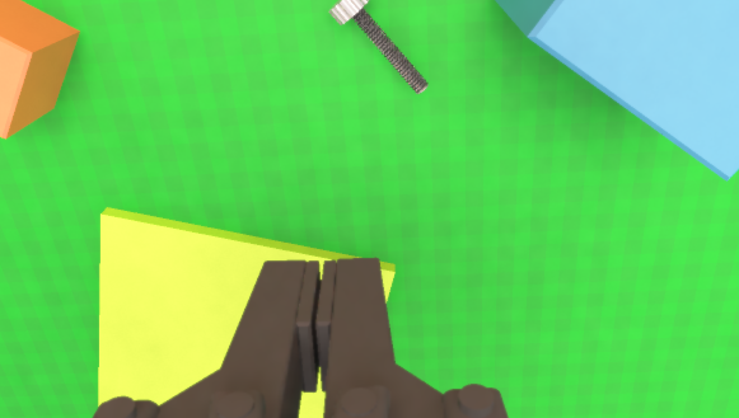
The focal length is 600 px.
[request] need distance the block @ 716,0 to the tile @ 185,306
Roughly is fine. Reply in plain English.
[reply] Roughly 19 cm in a straight line.
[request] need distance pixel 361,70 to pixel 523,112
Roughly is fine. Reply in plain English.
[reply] Roughly 5 cm in a straight line.
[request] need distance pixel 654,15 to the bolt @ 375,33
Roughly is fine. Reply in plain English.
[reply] Roughly 8 cm in a straight line.
